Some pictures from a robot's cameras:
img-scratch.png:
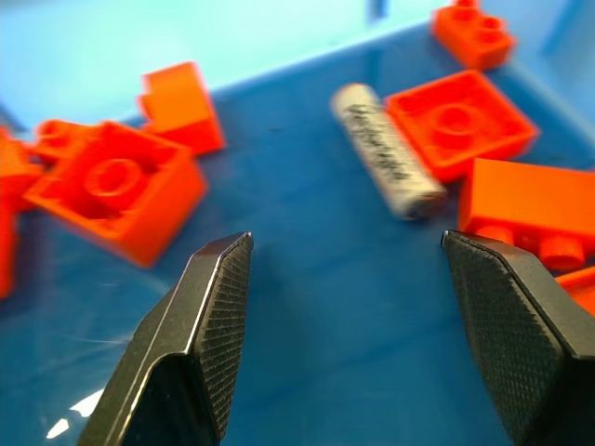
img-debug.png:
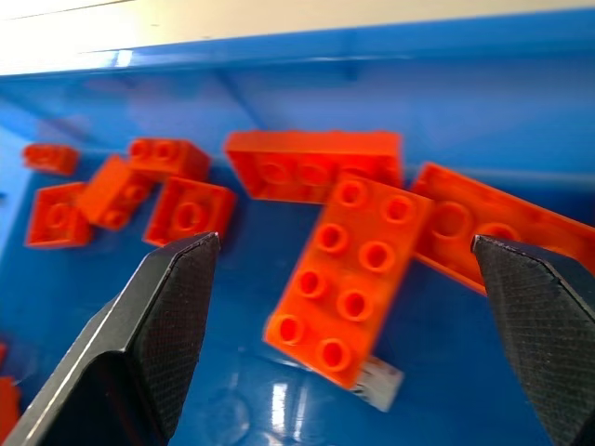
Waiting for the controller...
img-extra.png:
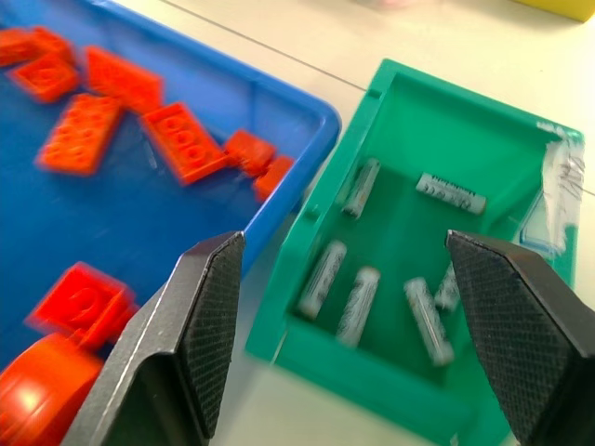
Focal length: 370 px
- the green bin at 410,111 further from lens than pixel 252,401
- yes
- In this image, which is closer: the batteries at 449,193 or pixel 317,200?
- I'd say pixel 317,200.
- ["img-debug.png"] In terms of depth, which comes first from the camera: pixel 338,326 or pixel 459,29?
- That would be pixel 459,29.
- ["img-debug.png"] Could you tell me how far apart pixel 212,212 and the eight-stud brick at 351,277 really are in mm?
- ~70 mm
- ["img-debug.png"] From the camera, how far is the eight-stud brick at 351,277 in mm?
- Close to 116 mm.
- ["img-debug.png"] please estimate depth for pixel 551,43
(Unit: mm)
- About 78 mm from the camera.
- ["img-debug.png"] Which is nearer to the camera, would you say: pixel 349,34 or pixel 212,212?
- Pixel 349,34.
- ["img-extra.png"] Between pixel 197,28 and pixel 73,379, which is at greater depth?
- Pixel 197,28 is further.
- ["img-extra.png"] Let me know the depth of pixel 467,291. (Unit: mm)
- It's roughly 91 mm from the lens.
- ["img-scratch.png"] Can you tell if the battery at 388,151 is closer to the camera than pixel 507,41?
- yes
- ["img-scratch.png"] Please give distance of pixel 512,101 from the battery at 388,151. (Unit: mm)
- 60 mm or so.
